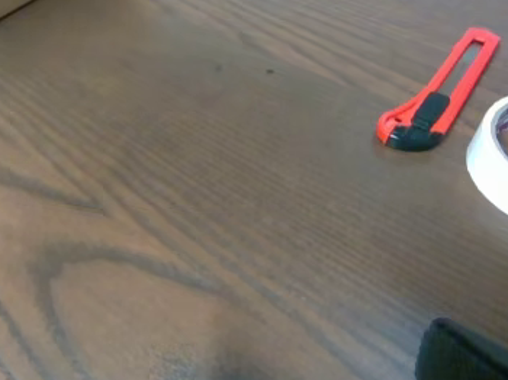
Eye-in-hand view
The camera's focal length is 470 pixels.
Input: What's the left-right separation from the fingertips to the red-and-black cutter at x=414, y=126 (centimetres)? Return JSON. Positive means right.
Output: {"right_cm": 13.4}
Input: Along the approach direction, how far must the gripper still advance to reach the red-and-black cutter at x=414, y=126 (centimetres)? Return JSON.
Output: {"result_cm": 20.2}
